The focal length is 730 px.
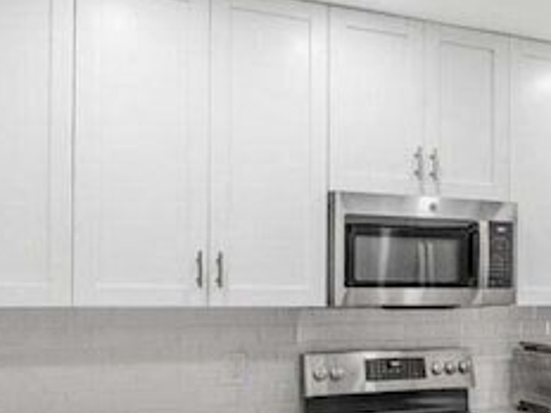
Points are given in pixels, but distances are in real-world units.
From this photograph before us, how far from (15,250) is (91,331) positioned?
18.8 inches

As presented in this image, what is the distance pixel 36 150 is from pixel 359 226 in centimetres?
112

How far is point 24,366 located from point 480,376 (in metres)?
1.90

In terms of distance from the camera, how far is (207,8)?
8.58ft

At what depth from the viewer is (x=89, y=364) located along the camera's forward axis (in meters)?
2.64

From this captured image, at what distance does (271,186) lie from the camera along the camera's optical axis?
2.62m

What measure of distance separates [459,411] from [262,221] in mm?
1260

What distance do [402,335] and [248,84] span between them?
1.23m

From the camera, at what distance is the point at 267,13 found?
2684 millimetres

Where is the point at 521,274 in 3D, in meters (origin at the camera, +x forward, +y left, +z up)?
(2.95, -1.02, -0.28)

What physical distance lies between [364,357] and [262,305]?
0.59 m

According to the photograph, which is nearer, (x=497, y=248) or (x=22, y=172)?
(x=22, y=172)

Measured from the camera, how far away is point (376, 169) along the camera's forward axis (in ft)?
9.05

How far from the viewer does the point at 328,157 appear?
2702mm

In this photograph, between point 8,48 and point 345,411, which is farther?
point 345,411

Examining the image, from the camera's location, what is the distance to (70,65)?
244 centimetres

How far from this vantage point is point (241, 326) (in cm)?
283

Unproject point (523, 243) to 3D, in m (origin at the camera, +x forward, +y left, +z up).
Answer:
(2.97, -1.03, -0.16)

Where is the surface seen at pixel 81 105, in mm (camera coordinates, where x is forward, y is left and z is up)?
(2439, 609, 310)

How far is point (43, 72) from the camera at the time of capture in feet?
7.92
